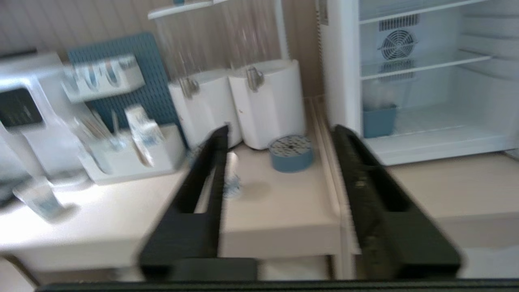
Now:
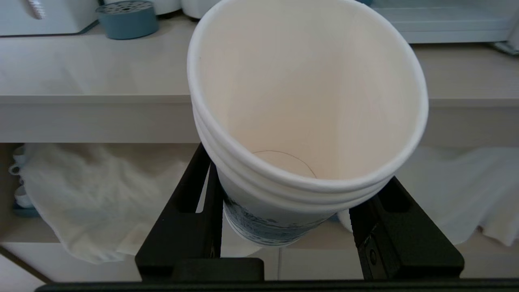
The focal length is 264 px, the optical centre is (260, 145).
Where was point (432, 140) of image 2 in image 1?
[472, 244]
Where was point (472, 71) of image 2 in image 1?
[491, 183]
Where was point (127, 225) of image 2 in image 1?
out of view
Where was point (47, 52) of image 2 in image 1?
[157, 192]
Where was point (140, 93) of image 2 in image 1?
[233, 228]
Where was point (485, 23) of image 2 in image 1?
[492, 139]
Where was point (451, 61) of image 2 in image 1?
[472, 173]
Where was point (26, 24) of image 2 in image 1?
[140, 170]
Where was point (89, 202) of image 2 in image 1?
out of view
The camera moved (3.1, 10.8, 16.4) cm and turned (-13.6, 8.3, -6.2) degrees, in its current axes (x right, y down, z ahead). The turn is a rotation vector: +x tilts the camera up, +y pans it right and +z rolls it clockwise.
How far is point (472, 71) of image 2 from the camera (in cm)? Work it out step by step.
In image 1: (491, 183)
Lens distortion: small
Without the rotation = (491, 183) rotated by (13.6, -8.3, 6.2) degrees = (427, 139)
Parallax in y = 139 - 71 = 68 px
Pixels from centre = 139 - 145 = -6 px
Depth = (focal length * move down - pixels from centre * move ahead) / parallax = (264 * 10.8 - (-6) * 16.4) / 68 = (2851.2 - (-98.4)) / 68 = 2949.6 / 68 = 43.4 cm
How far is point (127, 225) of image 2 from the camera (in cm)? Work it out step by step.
In image 1: out of view, so can't triangulate
Depth by eye ~ 75.9 cm
